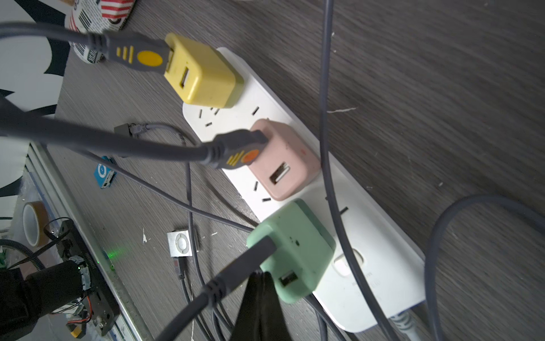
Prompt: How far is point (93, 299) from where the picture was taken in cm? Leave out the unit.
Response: 32.1

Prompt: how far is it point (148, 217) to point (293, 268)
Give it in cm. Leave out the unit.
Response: 24.5

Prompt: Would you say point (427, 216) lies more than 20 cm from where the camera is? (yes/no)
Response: No.

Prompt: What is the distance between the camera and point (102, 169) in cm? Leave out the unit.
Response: 28.7

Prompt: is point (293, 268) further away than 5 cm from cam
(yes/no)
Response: Yes.

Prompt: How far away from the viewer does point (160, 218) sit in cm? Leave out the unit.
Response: 25.5

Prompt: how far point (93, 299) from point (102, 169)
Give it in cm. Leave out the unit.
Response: 21.1

